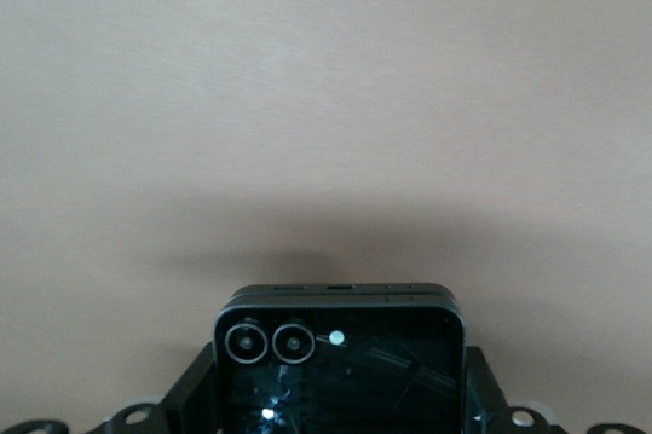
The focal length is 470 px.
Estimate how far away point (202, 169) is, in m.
0.17
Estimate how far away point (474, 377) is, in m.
0.13
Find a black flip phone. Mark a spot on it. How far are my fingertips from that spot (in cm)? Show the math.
Where the fingertips would meet: pixel (344, 362), depth ≈ 16.4 cm
Black flip phone: pixel (341, 376), depth ≈ 13.0 cm
Ahead = object depth − fingertip depth = 13.0 − 16.4 = -3.4 cm
Right of the fingertips ≈ 0.1 cm
Down from the fingertips ≈ -0.9 cm
Total distance = √(ahead² + right² + down²) = √((-3.4)² + 0.1² + (-0.9)²) = 3.5 cm
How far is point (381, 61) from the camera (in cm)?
17.5
